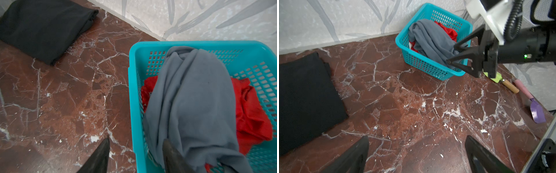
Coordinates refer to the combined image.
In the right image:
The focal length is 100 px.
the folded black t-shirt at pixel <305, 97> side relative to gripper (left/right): Left
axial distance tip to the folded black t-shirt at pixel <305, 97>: 172 mm
